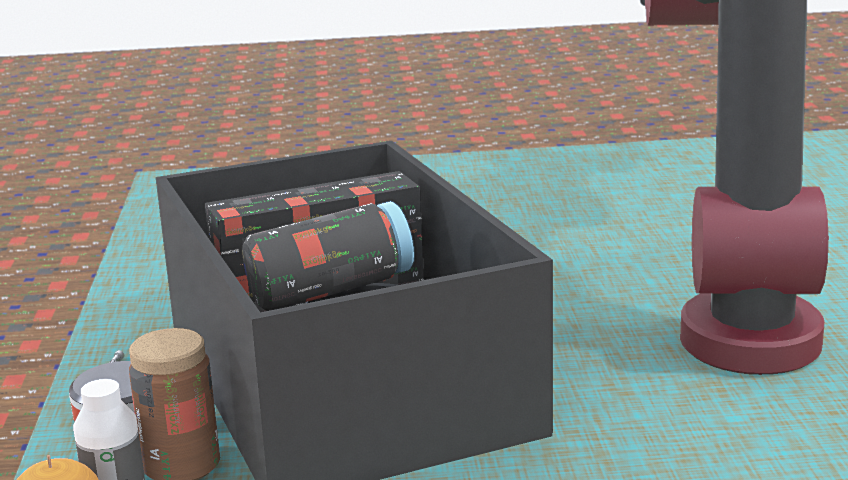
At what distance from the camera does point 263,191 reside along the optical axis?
1.346 metres

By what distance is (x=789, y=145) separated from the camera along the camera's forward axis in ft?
3.902

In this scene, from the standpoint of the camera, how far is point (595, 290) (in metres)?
1.416

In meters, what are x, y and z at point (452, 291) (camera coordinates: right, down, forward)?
(0.023, 0.042, 1.038)

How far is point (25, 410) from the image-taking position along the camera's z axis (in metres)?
2.545

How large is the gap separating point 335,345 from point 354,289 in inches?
7.26

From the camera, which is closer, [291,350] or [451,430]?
[291,350]

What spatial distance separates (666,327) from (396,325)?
1.322ft

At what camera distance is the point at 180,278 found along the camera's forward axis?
1.267m

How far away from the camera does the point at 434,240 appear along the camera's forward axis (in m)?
1.295

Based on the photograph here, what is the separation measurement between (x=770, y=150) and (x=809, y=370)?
0.716ft

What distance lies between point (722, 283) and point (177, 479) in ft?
1.757

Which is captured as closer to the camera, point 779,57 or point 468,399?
point 468,399

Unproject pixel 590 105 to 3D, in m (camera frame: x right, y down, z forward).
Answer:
(0.581, -0.470, 4.437)

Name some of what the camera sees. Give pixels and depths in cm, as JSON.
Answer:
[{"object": "bottle", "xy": [108, 433], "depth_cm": 101.5}]

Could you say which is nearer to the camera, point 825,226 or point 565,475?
point 565,475

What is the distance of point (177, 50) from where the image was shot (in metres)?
5.458

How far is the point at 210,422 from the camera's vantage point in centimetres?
107.3
